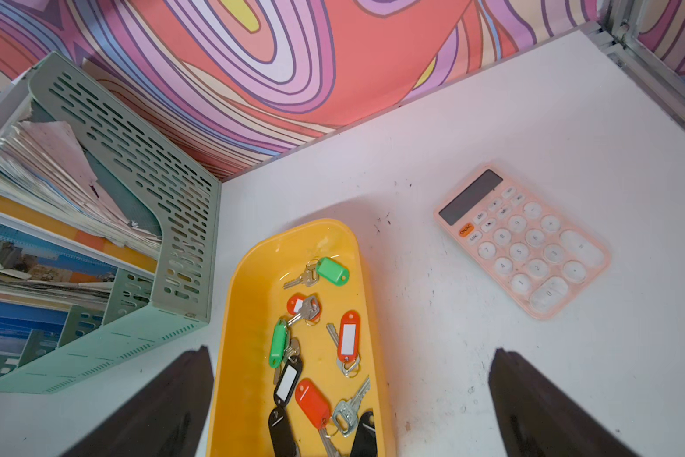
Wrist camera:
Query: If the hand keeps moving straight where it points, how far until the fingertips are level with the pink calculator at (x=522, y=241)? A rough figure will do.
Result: 7 inches.
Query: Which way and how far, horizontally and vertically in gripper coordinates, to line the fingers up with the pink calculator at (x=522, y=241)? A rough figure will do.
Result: Right: 6 inches, down: 3 inches.
